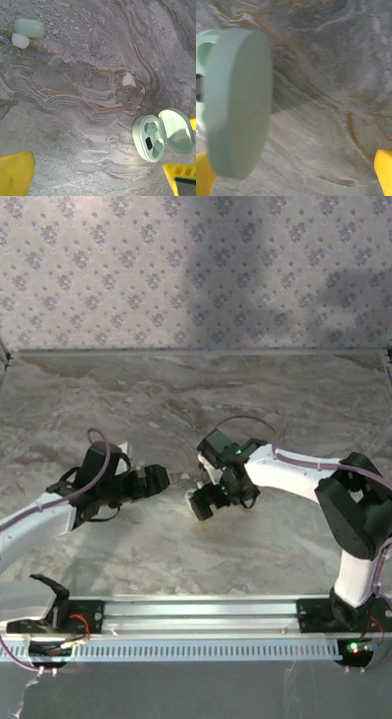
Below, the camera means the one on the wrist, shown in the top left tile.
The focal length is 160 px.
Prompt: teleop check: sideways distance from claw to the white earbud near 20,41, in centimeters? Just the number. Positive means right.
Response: -7.1

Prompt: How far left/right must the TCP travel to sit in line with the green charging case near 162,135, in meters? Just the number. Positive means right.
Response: 0.063

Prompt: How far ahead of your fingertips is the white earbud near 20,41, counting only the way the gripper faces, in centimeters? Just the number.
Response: 5.8

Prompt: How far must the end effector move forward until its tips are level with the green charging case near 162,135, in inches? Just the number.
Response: 3.8

